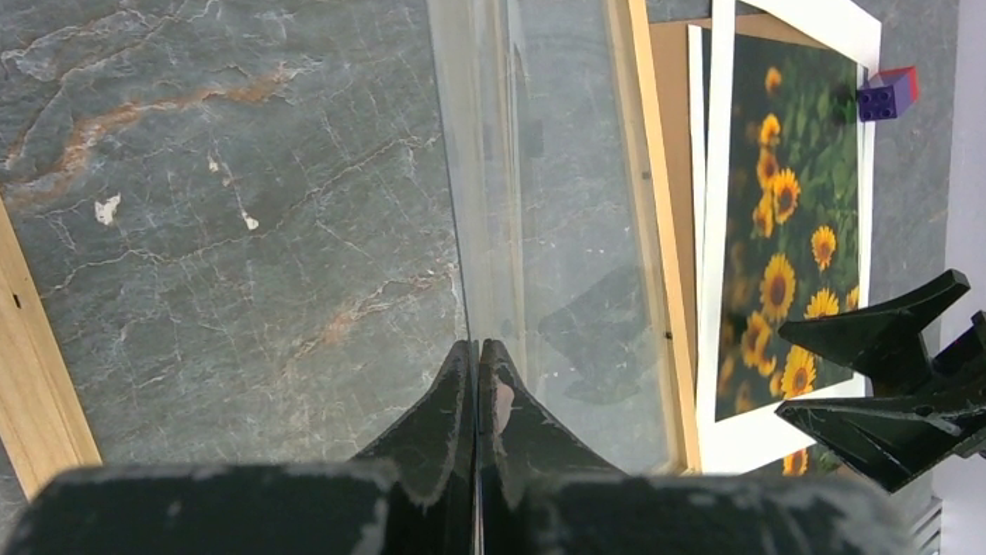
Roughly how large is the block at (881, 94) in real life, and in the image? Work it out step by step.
True size ≈ 6.1 cm
Edge pixels: (856, 97), (918, 91)
Size in pixels = √((918 − 856)² + (97 − 91)²) = 62 px
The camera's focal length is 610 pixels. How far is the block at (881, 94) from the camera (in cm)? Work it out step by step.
Distance = focal length × true size / size in pixels = 610 × 6.1 / 62 = 60.0 cm
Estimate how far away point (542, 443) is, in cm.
8.4
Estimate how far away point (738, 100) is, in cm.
43.4
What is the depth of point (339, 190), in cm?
25.4
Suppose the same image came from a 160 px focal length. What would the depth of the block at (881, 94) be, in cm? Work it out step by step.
Distance = focal length × true size / size in pixels = 160 × 6.1 / 62 = 15.7 cm
